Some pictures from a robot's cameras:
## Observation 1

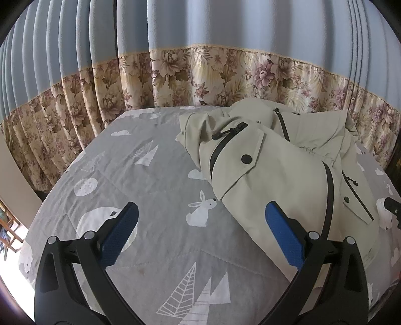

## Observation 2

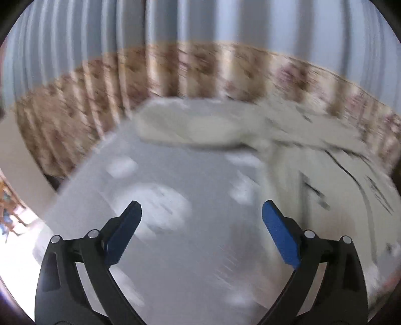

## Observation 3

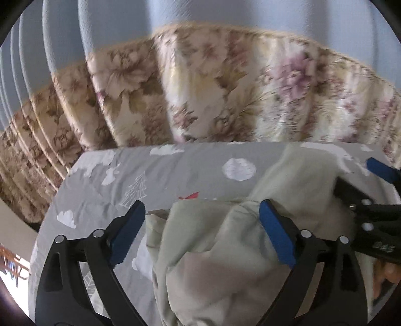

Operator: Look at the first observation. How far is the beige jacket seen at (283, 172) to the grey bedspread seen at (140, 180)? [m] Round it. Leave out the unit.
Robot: 0.24
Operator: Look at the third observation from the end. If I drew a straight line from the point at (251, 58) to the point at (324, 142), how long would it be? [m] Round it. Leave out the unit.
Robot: 0.46
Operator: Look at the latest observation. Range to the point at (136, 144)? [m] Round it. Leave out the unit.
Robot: 0.40
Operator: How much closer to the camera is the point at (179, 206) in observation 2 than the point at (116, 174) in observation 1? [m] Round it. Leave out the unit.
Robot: 0.06
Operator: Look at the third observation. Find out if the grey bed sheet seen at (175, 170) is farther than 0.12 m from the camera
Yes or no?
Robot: Yes.
